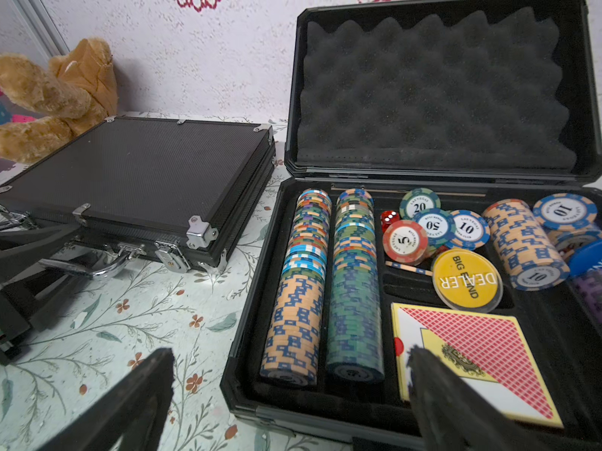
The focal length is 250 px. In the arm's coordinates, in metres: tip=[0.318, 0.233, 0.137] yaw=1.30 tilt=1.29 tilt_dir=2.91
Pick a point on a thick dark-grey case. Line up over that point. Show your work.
Thick dark-grey case: at (247, 343)
Where the gripper would land: (309, 414)
Error right in the image: about -0.044 m
Error up in the image: about 0.041 m
Image right, in the arm's axes = (cos(yaw), sin(yaw)) = (cos(1.30), sin(1.30)) = (0.267, 0.964)
Image up, in the arm's axes = (-sin(yaw), cos(yaw)) = (-0.964, 0.267)
Move = error right * image right + error up * image up = -0.044 * (0.267, 0.964) + 0.041 * (-0.964, 0.267) = (-0.051, -0.031) m
Target = tip + move = (0.318, 0.233) + (-0.051, -0.031) = (0.267, 0.202) m
Length of the move = sqrt((-0.051)^2 + (-0.031)^2) = 0.060 m
Lined up to begin with (within 0.02 m)? 0.060 >= 0.02, so no
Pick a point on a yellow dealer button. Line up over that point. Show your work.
Yellow dealer button: at (467, 279)
Where the gripper would land: (309, 414)
Error right in the image: about 0.133 m
Error up in the image: about 0.089 m
Image right, in the arm's axes = (cos(yaw), sin(yaw)) = (cos(1.30), sin(1.30)) = (0.267, 0.964)
Image up, in the arm's axes = (-sin(yaw), cos(yaw)) = (-0.964, 0.267)
Move = error right * image right + error up * image up = 0.133 * (0.267, 0.964) + 0.089 * (-0.964, 0.267) = (-0.050, 0.152) m
Target = tip + move = (0.318, 0.233) + (-0.050, 0.152) = (0.268, 0.385) m
Length of the move = sqrt((-0.050)^2 + 0.152^2) = 0.160 m
Lined up to begin with (within 0.02 m)? 0.160 >= 0.02, so no
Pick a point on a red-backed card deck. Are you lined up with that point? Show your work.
Red-backed card deck: at (482, 351)
Where the gripper would land: (309, 414)
Error right in the image: about 0.119 m
Error up in the image: about 0.036 m
Image right, in the arm's axes = (cos(yaw), sin(yaw)) = (cos(1.30), sin(1.30)) = (0.267, 0.964)
Image up, in the arm's axes = (-sin(yaw), cos(yaw)) = (-0.964, 0.267)
Move = error right * image right + error up * image up = 0.119 * (0.267, 0.964) + 0.036 * (-0.964, 0.267) = (-0.003, 0.124) m
Target = tip + move = (0.318, 0.233) + (-0.003, 0.124) = (0.315, 0.357) m
Length of the move = sqrt((-0.003)^2 + 0.124^2) = 0.124 m
Lined up (within 0.02 m)? 0.124 >= 0.02, so no
